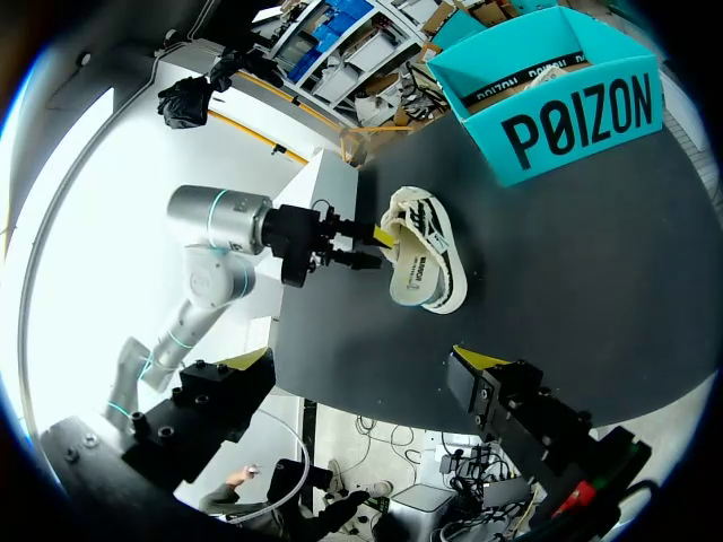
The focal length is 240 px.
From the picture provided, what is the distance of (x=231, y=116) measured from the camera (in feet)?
5.470

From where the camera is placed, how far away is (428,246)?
0.315 m

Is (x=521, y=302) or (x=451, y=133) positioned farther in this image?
(x=451, y=133)

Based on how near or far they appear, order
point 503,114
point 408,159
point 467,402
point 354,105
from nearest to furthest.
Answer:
point 467,402 < point 503,114 < point 408,159 < point 354,105

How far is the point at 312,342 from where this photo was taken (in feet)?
1.985

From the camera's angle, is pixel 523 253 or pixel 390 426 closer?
pixel 523 253

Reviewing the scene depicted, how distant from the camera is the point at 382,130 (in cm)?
210.8

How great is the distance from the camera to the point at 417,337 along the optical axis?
1.235 ft

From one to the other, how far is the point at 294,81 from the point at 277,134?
1.945 feet

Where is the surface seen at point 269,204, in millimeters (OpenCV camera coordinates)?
(-145, -99, 340)

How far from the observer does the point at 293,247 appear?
0.318 m

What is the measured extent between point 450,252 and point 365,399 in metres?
0.310

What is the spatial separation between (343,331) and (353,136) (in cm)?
215.2

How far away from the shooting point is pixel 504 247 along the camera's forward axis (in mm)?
307

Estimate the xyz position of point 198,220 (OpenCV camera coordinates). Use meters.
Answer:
(-0.251, -0.074, 0.296)

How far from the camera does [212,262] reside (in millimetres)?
309

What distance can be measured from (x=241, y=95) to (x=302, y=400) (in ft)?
8.761

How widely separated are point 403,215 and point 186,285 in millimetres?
368

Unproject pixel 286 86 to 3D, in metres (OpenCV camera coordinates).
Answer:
(-0.736, -1.760, 1.708)

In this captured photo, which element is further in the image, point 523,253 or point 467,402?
point 523,253

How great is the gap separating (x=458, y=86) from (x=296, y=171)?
6.417 feet

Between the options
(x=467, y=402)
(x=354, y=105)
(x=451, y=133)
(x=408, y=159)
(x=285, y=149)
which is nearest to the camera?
(x=467, y=402)

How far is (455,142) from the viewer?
0.443m
